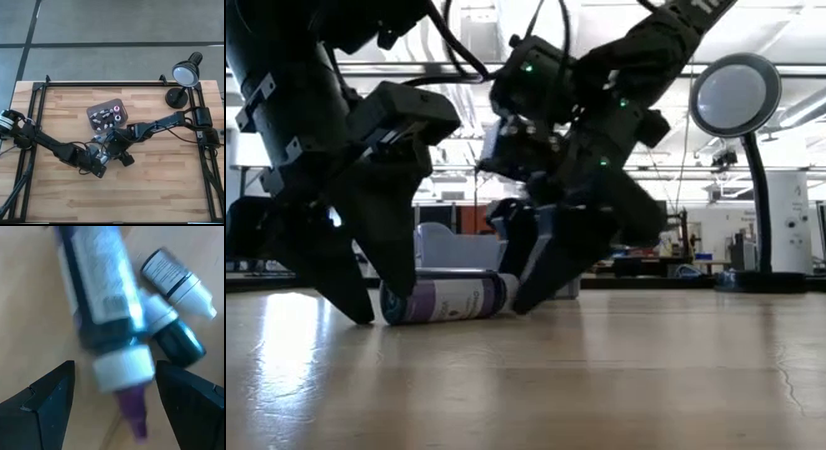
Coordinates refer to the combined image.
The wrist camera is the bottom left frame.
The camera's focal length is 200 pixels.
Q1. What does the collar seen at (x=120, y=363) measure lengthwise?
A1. 2.4 cm

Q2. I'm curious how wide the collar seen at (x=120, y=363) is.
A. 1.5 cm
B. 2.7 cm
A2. A

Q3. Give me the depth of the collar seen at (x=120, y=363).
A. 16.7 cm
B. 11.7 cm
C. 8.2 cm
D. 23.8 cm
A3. C

